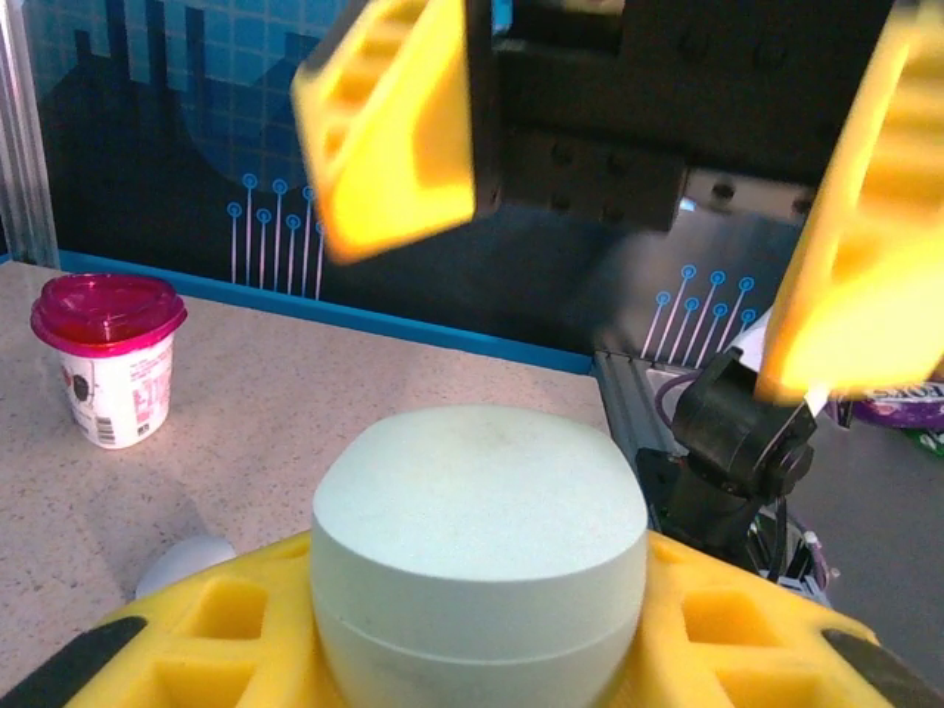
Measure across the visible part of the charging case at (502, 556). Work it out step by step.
True size: about 3.4 cm
Opposite edges: (311, 556), (645, 556)
Size in the image = 645 - 311 = 334 px
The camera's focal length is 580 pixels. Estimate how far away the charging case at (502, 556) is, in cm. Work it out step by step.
Depth = focal length * true size / size in the image = 580 * 3.4 / 334 = 5.9 cm
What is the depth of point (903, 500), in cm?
57.4
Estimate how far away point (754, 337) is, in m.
0.394
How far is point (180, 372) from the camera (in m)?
0.531
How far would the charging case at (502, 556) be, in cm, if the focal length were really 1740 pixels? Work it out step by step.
Depth = focal length * true size / size in the image = 1740 * 3.4 / 334 = 17.7 cm
